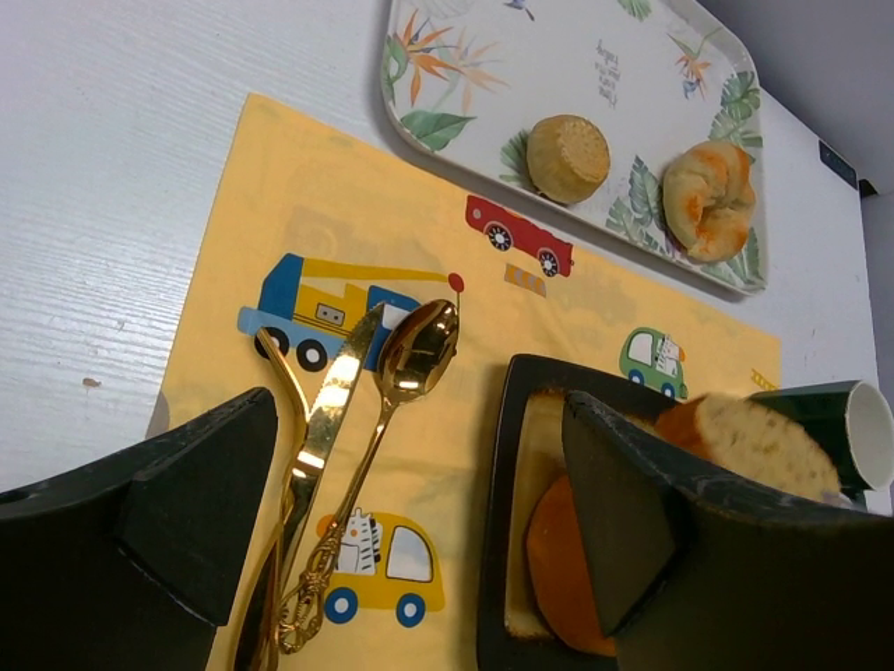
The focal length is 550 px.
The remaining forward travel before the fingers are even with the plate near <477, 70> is 0.33 m.
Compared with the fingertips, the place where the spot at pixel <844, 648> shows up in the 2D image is lower.
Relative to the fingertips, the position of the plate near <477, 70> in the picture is higher.
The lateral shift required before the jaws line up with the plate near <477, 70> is 0.03 m right.
